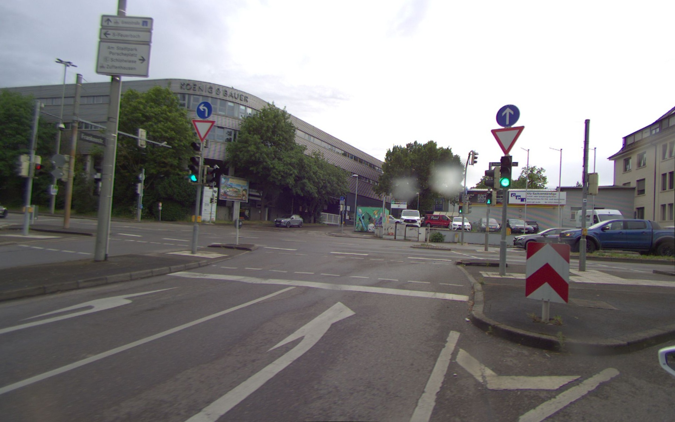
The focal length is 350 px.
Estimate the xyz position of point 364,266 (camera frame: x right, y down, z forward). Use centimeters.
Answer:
(67, 140, 956)

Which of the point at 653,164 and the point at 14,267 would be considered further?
the point at 653,164

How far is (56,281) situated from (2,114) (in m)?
54.1

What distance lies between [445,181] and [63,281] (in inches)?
2720

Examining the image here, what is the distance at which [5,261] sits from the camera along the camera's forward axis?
8.62 m

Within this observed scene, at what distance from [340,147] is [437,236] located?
142 feet

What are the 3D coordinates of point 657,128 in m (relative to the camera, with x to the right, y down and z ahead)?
(35.85, -9.21, 39.08)

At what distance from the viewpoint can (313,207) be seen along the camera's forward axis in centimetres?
5558

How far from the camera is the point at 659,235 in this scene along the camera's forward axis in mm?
16531

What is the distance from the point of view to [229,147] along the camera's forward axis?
4296cm

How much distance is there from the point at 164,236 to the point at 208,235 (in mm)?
2159

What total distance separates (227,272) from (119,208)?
133 feet

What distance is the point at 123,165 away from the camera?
40.7 metres

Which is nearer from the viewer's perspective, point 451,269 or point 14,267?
point 14,267

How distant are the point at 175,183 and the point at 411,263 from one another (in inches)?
1376

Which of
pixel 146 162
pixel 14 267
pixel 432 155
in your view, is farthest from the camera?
pixel 432 155

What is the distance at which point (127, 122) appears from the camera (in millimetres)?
38659

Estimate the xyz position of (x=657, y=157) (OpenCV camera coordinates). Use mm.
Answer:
(35308, -6060, 38535)

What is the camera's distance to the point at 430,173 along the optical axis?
69.3m

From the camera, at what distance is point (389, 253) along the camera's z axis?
13.1 m

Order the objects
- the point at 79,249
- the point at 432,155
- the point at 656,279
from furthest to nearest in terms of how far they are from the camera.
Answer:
the point at 432,155, the point at 79,249, the point at 656,279

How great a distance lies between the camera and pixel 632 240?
54.6 ft

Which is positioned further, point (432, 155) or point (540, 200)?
point (432, 155)
